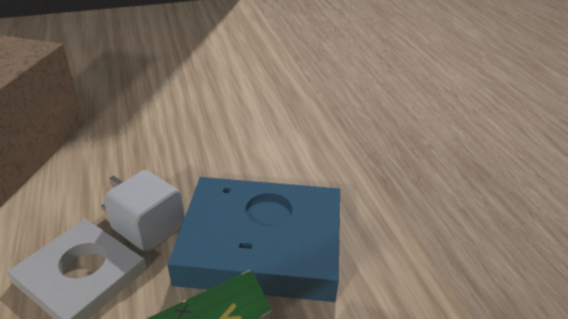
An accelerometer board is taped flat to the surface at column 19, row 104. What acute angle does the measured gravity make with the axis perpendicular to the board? 90°
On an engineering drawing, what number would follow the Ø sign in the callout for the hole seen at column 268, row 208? 3.4 cm
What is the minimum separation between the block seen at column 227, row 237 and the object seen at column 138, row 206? 0.5 cm
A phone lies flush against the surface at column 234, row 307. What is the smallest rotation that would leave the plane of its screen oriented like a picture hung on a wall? 62°
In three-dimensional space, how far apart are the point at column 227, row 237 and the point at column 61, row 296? 10.7 cm
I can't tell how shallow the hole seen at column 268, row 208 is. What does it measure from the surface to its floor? 0.5 cm
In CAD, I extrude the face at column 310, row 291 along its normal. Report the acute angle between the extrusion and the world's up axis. 90°
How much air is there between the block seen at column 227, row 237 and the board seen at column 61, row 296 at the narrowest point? 2.0 cm
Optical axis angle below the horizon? 39°
